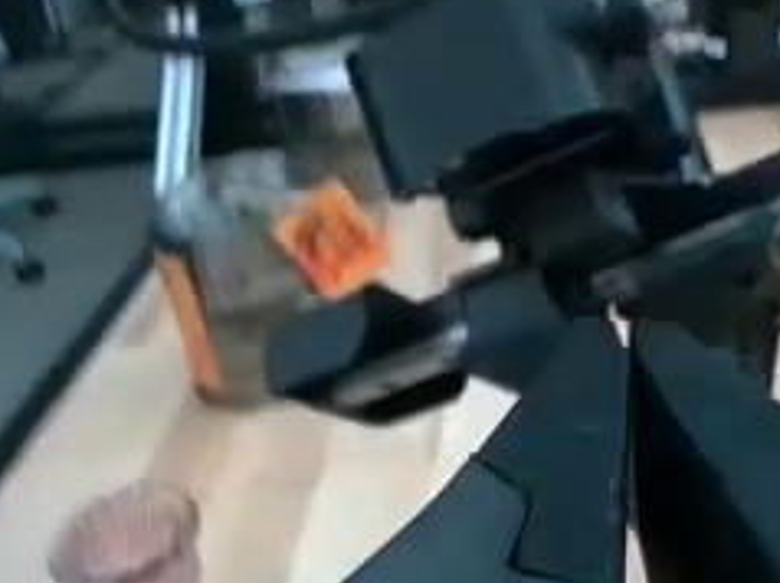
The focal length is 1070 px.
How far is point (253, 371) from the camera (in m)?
0.468
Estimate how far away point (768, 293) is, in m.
0.234
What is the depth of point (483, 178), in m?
0.227
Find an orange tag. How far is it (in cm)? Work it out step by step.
Position in the image: (332, 237)
Opposite edges: (303, 269), (367, 217)
Size in the image = √((367 - 303)² + (269 - 217)²) = 82 px
Actual size ≈ 3.5 cm
Depth = focal length × actual size / size in the image = 1070 × 3.5 / 82 = 45.7 cm
